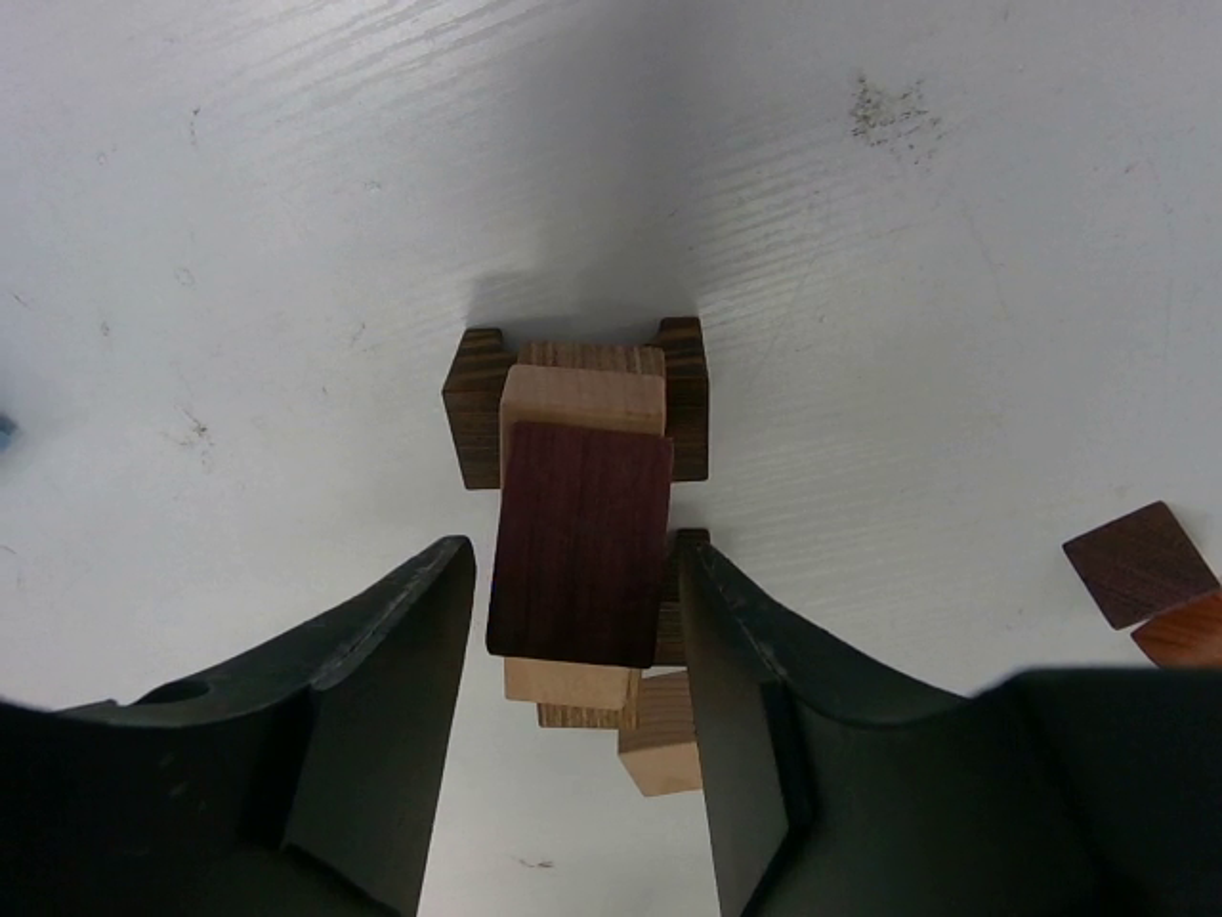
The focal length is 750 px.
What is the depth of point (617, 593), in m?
0.13
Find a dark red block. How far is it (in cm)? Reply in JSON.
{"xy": [587, 491], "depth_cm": 13.3}
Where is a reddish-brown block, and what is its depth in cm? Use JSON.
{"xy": [1138, 564], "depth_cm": 21.9}
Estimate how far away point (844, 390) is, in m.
0.20
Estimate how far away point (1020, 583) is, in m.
0.24
